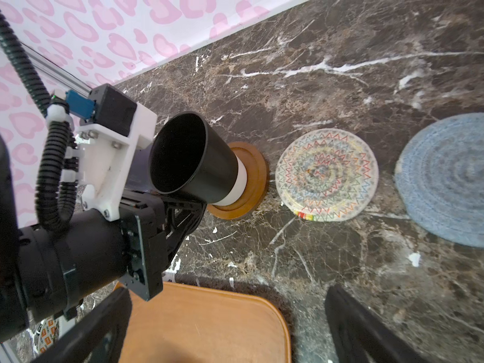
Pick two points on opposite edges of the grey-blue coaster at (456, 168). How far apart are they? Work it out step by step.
True span ≈ 10.7 cm
Opposite edges: (456, 115), (456, 242)
Apparent span = 242 - 115 = 127 px
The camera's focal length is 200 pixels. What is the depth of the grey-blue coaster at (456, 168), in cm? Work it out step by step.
Distance from the camera = focal length × true span / apparent span = 200 × 10.7 / 127 = 16.9 cm
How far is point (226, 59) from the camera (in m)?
0.382
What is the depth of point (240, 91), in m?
0.341
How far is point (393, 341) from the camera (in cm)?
6.2
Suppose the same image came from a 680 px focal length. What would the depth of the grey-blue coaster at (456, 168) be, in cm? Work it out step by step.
Distance from the camera = focal length × true span / apparent span = 680 × 10.7 / 127 = 57.3 cm
